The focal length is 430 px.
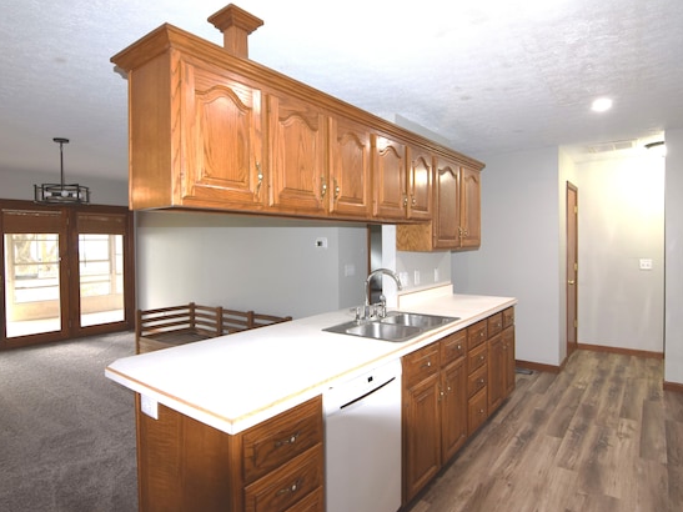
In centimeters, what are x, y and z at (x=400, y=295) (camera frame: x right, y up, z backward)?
(44, -29, -320)

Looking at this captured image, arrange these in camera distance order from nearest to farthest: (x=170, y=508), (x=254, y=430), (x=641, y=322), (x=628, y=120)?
(x=254, y=430) → (x=170, y=508) → (x=628, y=120) → (x=641, y=322)

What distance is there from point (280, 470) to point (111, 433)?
2.30m

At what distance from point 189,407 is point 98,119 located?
118 inches

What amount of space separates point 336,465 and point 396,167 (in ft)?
5.84

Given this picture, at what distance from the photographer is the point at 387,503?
1.98 m

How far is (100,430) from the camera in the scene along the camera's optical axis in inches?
126

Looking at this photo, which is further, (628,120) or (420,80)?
(628,120)

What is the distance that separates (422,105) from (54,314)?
6024 mm

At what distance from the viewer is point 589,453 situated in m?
2.75

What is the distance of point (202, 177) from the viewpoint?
161cm

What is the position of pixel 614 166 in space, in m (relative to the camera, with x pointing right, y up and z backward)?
(3.23, 1.05, -5.00)

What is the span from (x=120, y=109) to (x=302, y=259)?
245cm

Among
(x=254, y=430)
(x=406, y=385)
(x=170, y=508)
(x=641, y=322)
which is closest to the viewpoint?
(x=254, y=430)

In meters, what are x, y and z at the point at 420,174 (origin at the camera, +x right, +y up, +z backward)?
(0.55, 0.57, -3.00)

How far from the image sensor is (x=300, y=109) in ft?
6.64

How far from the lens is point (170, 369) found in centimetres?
172

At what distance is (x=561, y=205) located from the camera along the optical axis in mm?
4395

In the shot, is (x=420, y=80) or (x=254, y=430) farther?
(x=420, y=80)

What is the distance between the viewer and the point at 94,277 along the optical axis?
21.9 feet

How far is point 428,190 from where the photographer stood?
10.2 ft

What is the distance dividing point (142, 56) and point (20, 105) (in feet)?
7.09
